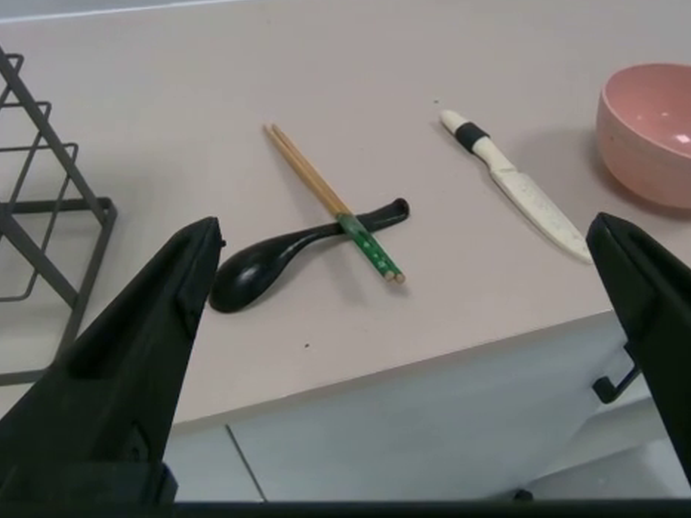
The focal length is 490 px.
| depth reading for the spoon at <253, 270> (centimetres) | 31.5 |
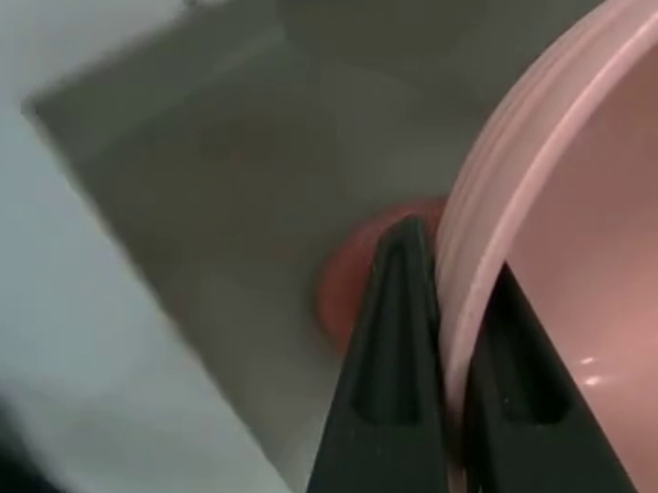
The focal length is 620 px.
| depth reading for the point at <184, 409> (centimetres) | 15.1 |
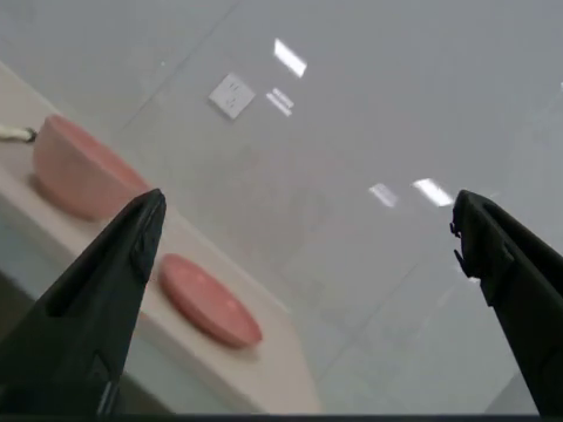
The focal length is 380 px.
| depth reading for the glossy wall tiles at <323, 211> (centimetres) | 93.4 |
